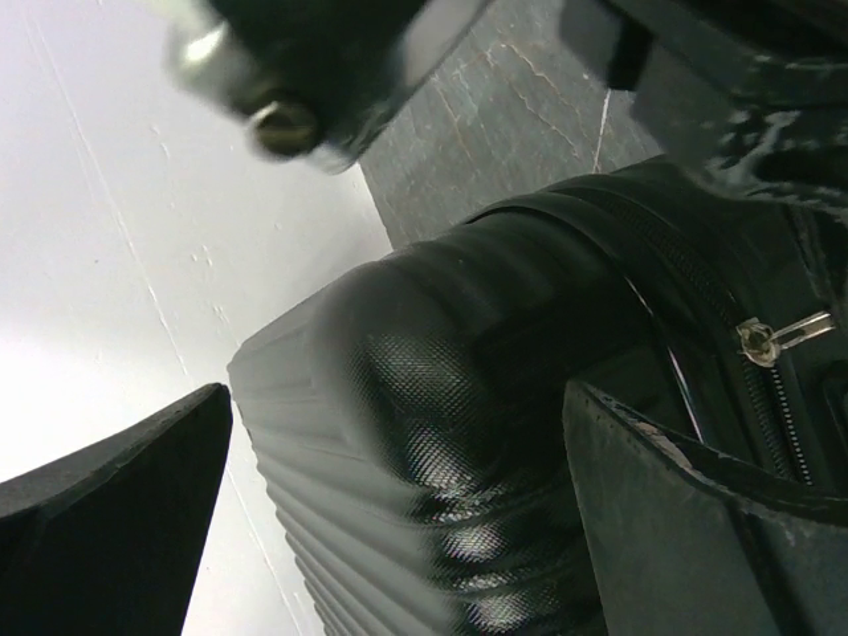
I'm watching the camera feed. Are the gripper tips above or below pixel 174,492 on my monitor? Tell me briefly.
The gripper tips appear above pixel 174,492 in the photo.
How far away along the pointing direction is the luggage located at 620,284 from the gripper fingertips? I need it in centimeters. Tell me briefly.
Something like 2.8 centimetres.
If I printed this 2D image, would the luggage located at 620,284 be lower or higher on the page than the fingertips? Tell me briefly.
In the 2D image, the luggage located at 620,284 appears higher than the fingertips.
